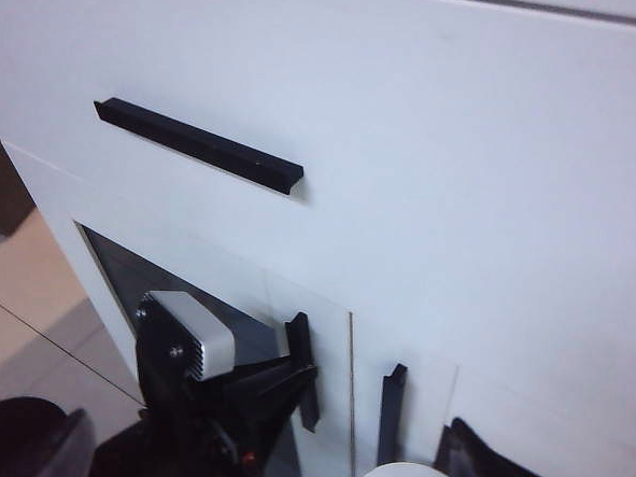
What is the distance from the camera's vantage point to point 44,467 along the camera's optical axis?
7.7cm

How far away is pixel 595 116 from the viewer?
156 mm

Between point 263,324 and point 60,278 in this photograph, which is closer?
point 263,324

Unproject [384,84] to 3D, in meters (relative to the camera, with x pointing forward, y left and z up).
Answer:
(0.192, -0.026, 0.060)

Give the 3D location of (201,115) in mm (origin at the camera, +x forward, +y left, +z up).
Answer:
(264, 63, 66)

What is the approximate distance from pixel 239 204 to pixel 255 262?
49mm

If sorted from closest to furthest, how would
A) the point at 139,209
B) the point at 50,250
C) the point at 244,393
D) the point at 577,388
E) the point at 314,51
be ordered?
the point at 314,51
the point at 577,388
the point at 244,393
the point at 139,209
the point at 50,250

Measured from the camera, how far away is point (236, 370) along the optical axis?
33.9 centimetres

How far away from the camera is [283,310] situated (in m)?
0.348

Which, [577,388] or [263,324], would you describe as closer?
[577,388]

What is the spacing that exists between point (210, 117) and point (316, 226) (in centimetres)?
8.2

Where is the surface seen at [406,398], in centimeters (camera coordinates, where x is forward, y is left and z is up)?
(32.7, -5.9, -10.7)

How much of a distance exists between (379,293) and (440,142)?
0.106 meters

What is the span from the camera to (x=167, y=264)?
1.337 feet

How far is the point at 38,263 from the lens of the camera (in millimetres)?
1486

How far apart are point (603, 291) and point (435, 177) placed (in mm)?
78

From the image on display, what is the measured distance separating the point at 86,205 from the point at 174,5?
0.807 ft

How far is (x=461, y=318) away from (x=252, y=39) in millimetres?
166

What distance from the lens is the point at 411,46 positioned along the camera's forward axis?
176mm

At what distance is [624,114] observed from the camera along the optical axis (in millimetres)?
151

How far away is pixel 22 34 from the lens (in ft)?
1.032

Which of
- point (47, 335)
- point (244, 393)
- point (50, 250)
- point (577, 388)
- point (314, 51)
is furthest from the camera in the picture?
point (50, 250)

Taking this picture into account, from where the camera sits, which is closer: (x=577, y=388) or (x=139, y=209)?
(x=577, y=388)
